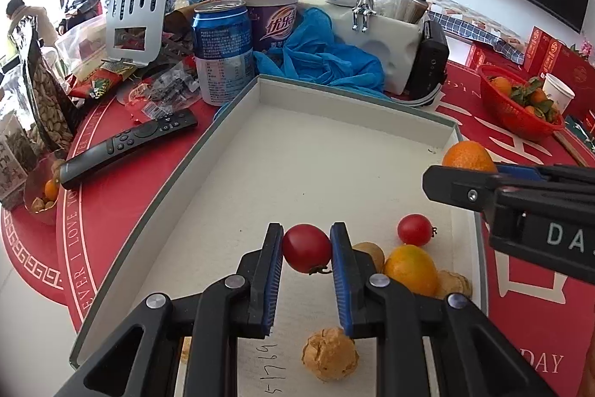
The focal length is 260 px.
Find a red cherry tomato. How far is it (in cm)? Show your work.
Location: (306, 247)
Endpoints: (307, 224), (307, 273)
Size in the image = 273 - 224 = 49 px
Physical size ≈ 2.2 cm
Depth = focal length × physical size / size in the image = 260 × 2.2 / 49 = 11.7 cm
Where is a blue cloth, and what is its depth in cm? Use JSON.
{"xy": [329, 54], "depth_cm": 26.9}
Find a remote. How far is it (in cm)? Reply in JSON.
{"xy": [129, 146], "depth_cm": 20.5}
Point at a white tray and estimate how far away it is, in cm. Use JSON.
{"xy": [312, 148], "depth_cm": 23.0}
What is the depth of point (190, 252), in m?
0.154
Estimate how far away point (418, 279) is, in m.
0.122
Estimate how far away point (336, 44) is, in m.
0.288
